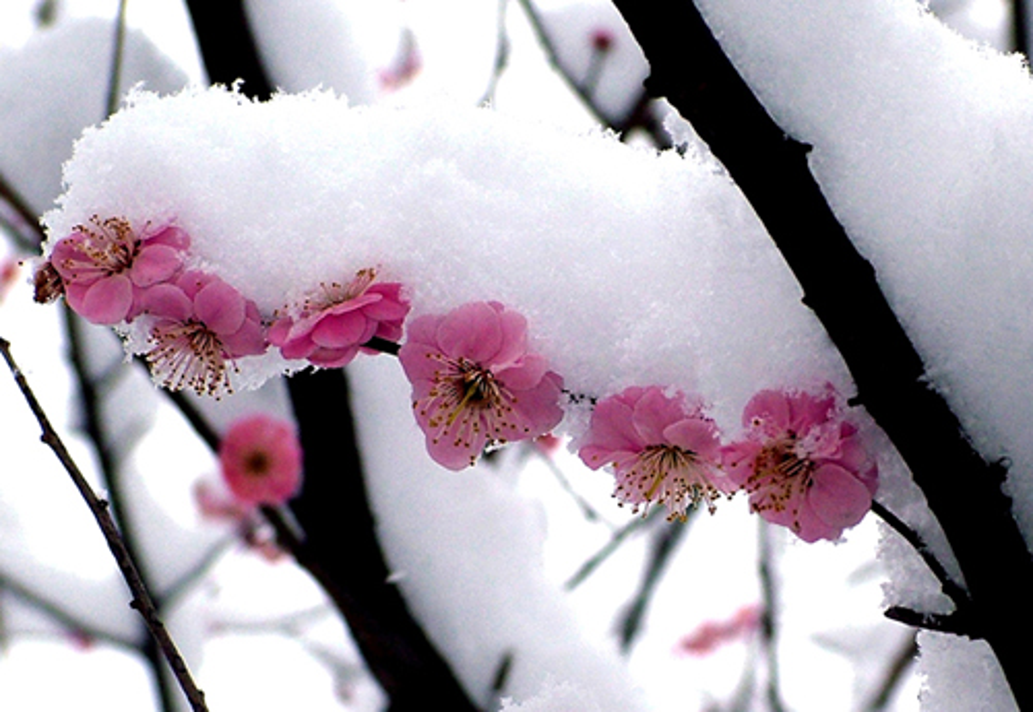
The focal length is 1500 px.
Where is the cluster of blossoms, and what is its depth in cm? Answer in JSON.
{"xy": [463, 380], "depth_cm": 26.5}
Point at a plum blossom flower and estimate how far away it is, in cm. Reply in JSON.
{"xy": [478, 382], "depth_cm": 26.7}
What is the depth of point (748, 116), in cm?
21.3
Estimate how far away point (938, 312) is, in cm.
22.7
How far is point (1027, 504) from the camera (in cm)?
22.6
